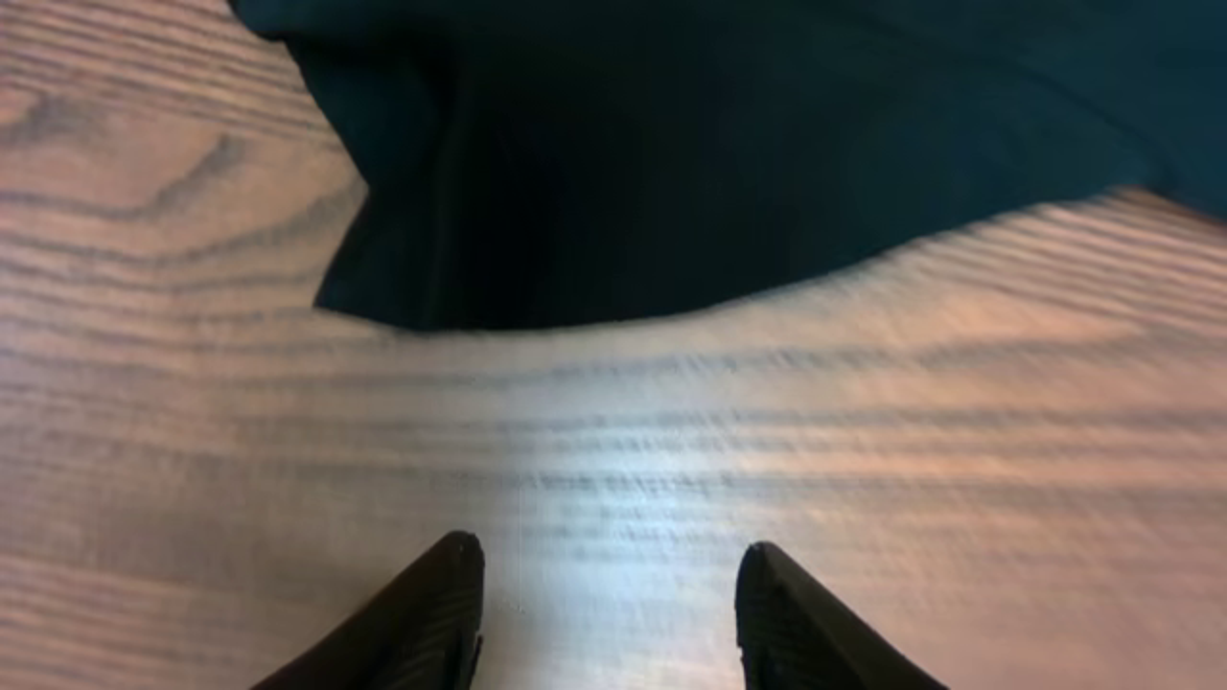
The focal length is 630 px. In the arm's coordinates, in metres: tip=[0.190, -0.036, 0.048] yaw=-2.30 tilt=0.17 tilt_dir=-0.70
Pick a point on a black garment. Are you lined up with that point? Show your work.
Black garment: at (637, 160)
Spot straight below the gripper: (613, 415)
Gap right in the image ~ 0.004 m
Gap up in the image ~ 0.060 m
Image right, in the arm's axes = (cos(yaw), sin(yaw)) = (cos(-2.30), sin(-2.30)) = (-0.666, -0.746)
Image up, in the arm's axes = (-sin(yaw), cos(yaw)) = (0.746, -0.666)
Move = gap right * image right + gap up * image up = 0.004 * (-0.666, -0.746) + 0.060 * (0.746, -0.666) = (0.042, -0.043) m
Target = tip + move = (0.190, -0.036) + (0.042, -0.043) = (0.232, -0.079) m
Distance to move = sqrt(0.042**2 + (-0.043)**2) = 0.060 m
Lined up (within 0.02 m)? 0.060 >= 0.02, so no
